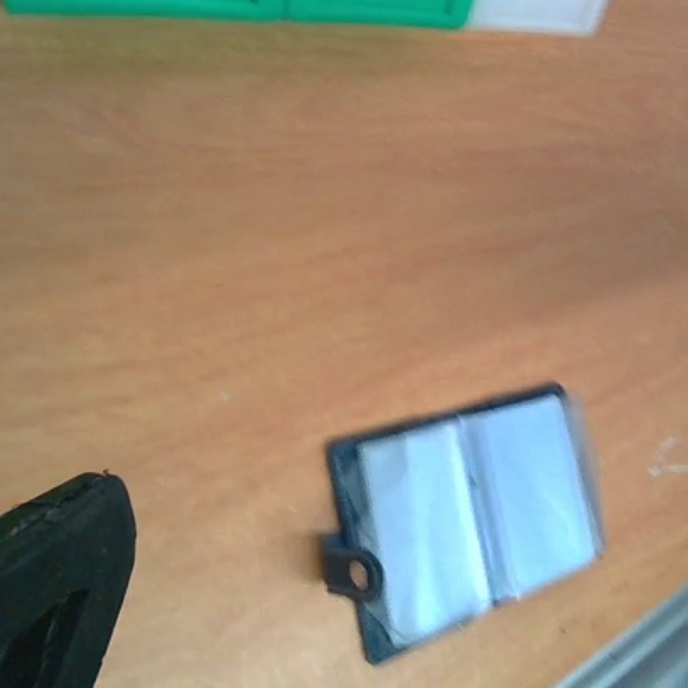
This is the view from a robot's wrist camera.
Looking down the gripper's axis, the fingertips are behind the card holder at <467, 510> by 7 inches.
